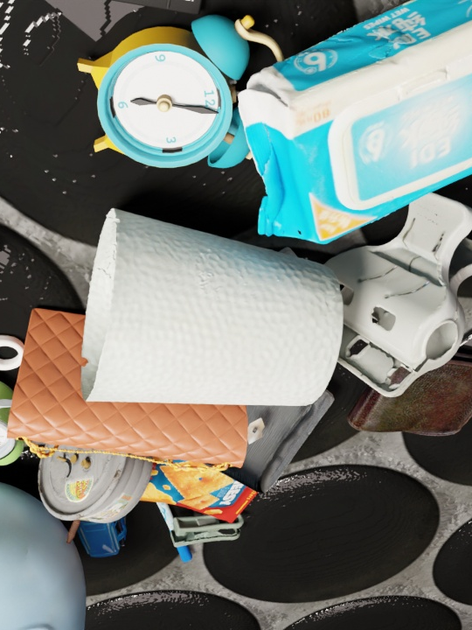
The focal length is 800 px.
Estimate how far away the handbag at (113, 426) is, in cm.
62.1
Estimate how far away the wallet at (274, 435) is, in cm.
70.8
